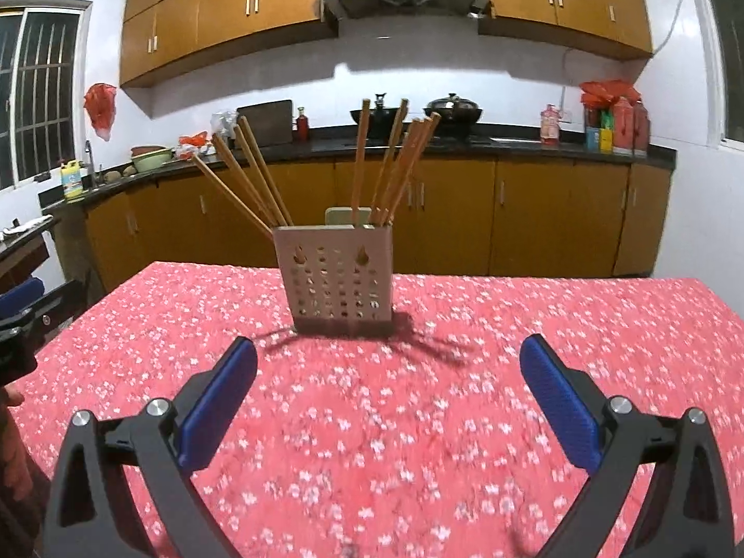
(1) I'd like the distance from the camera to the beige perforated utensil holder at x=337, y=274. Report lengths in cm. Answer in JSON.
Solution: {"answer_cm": 34.8}
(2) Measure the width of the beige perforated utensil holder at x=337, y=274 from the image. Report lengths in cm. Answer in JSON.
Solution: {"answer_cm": 12.7}
